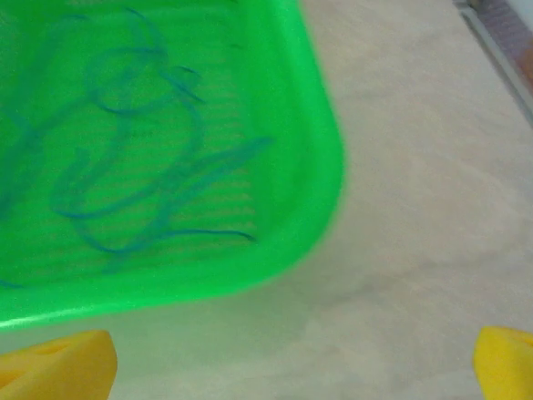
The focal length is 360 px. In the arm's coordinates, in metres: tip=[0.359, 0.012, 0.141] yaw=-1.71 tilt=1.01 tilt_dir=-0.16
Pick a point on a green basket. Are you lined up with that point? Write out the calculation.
Green basket: pixel (319, 175)
Spot straight below the gripper: (287, 393)
Error right in the picture ≈ 0.013 m
Error up in the picture ≈ 0.078 m
Picture right, in the arm's axes = (cos(yaw), sin(yaw)) = (cos(-1.71), sin(-1.71)) = (-0.139, -0.990)
Picture up, in the arm's axes = (-sin(yaw), cos(yaw)) = (0.990, -0.139)
Move = error right · picture right + error up · picture up = 0.013 · (-0.139, -0.990) + 0.078 · (0.990, -0.139) = (0.075, -0.024) m
New position = tip + move = (0.359, 0.012) + (0.075, -0.024) = (0.434, -0.012) m
Length of the move = √(0.075² + (-0.024)²) = 0.079 m
Lined up (within 0.02 m)? 0.079 ≥ 0.02, so no
